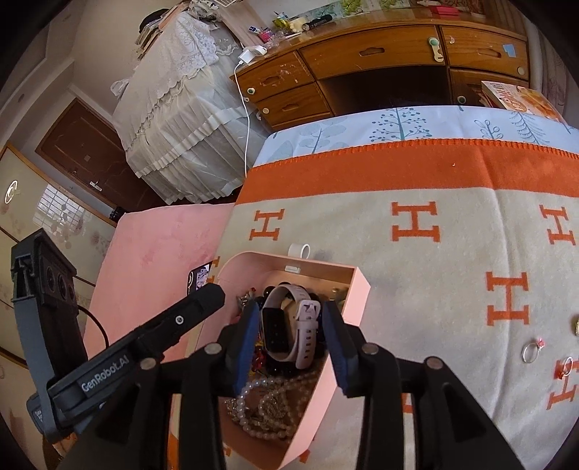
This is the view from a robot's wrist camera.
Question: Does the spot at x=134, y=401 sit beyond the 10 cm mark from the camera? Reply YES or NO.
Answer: NO

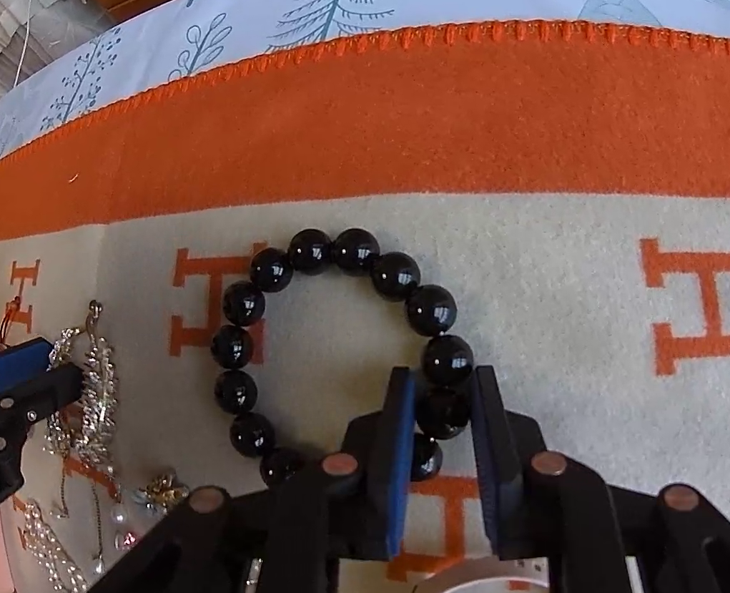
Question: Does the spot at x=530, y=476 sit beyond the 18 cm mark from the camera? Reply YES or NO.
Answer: NO

